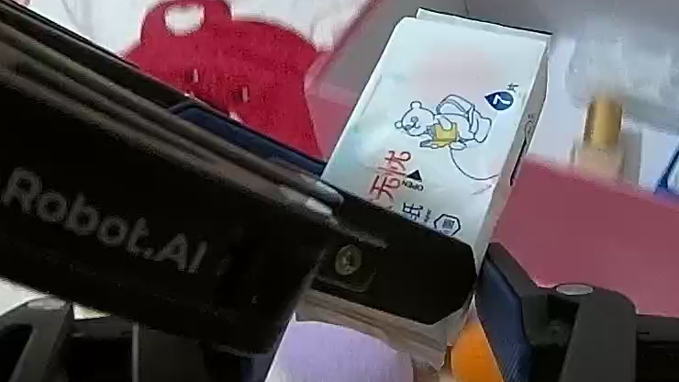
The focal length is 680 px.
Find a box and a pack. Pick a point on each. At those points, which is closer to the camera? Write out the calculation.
Box: pixel (665, 253), depth: about 29.7 cm
Pack: pixel (445, 134), depth: about 15.1 cm
Depths: 15.1 < 29.7
Answer: pack
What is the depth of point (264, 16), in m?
0.558
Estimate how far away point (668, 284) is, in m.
0.311
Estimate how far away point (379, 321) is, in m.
0.123
